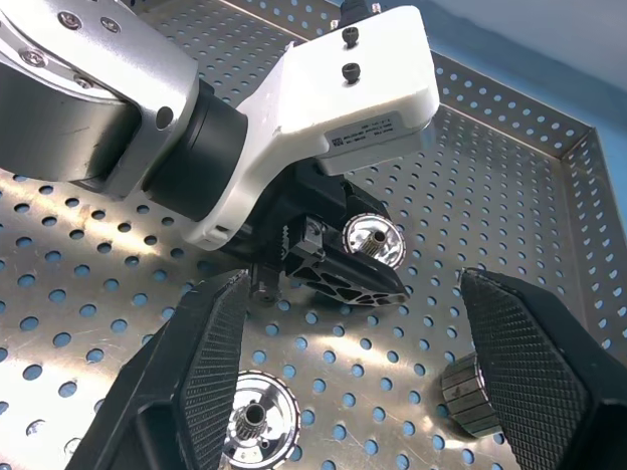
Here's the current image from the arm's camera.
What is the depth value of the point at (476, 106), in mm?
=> 419 mm.
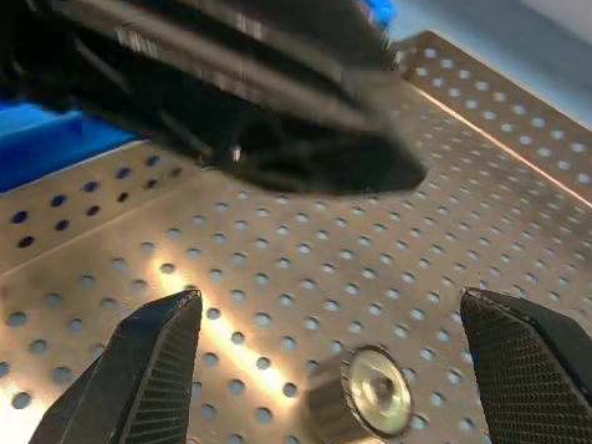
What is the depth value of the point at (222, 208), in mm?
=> 256 mm.
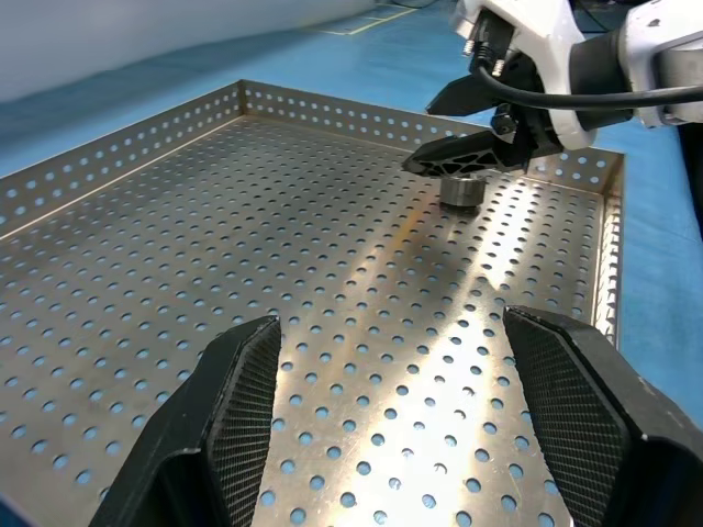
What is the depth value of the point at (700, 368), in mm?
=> 242 mm.
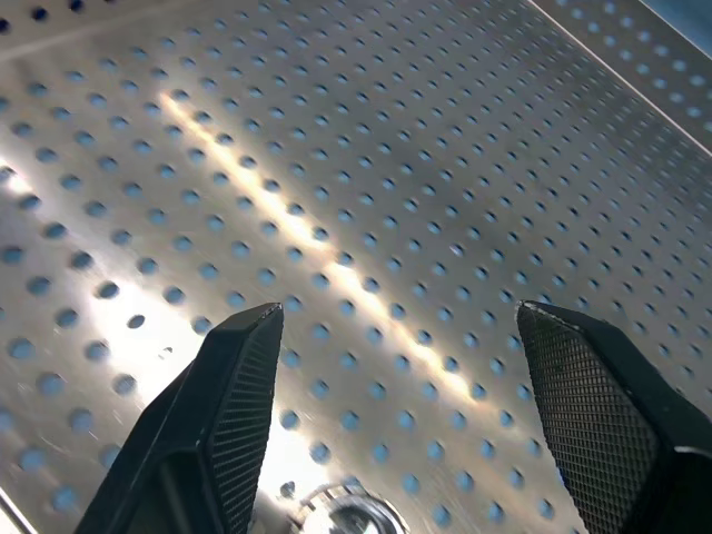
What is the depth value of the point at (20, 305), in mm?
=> 172 mm.
